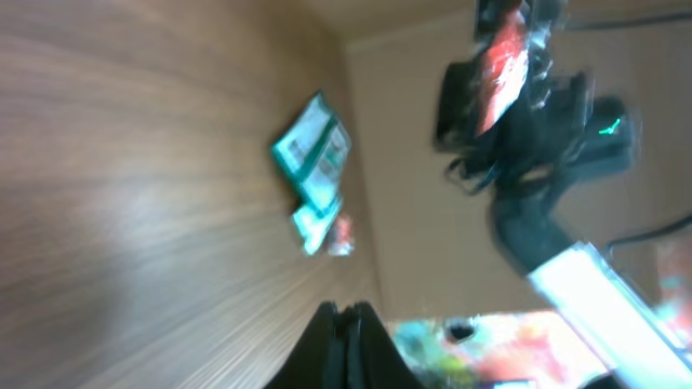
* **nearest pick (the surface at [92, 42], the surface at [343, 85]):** the surface at [92, 42]
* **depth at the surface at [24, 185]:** 21.7 centimeters
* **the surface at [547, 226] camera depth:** 31.2 centimeters
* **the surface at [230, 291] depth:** 38.5 centimeters
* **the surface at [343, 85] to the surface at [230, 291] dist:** 65.4 centimeters
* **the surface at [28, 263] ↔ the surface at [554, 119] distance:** 35.2 centimeters
